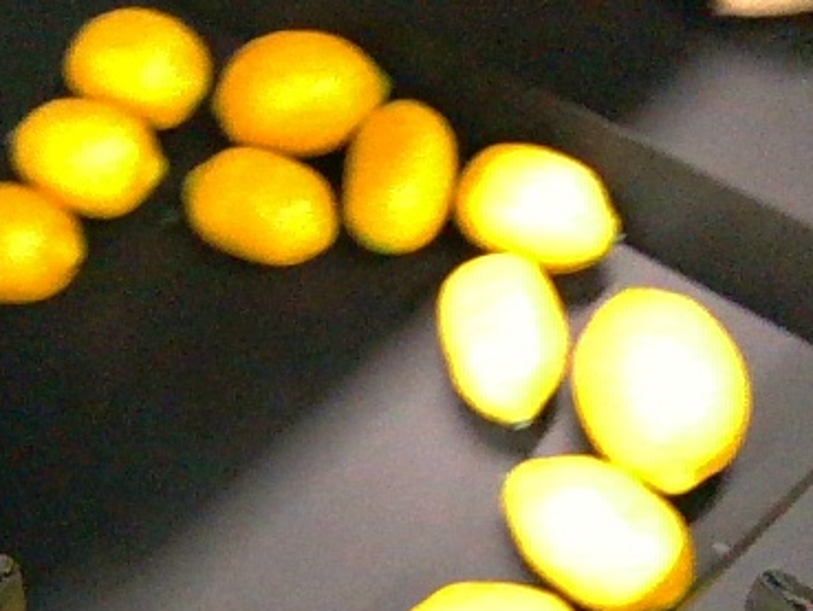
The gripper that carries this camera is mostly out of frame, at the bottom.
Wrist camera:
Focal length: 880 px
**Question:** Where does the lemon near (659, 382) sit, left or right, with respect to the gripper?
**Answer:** right

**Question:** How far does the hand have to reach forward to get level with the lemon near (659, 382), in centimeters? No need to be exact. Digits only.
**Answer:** 23

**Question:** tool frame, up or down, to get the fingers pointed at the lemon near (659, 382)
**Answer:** down

